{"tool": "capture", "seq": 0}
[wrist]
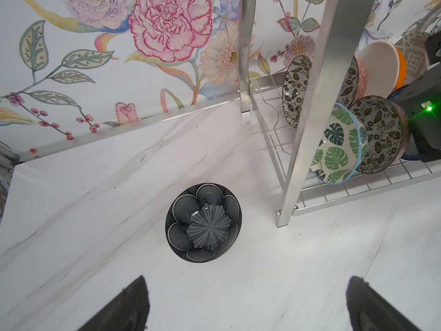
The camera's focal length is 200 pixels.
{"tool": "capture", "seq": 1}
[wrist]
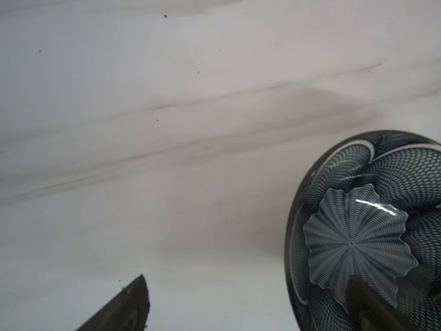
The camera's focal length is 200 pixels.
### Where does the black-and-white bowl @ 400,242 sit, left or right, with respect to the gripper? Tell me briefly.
For the black-and-white bowl @ 400,242, it's right.

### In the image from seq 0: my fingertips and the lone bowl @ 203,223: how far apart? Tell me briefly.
Distance is 10.2 in.

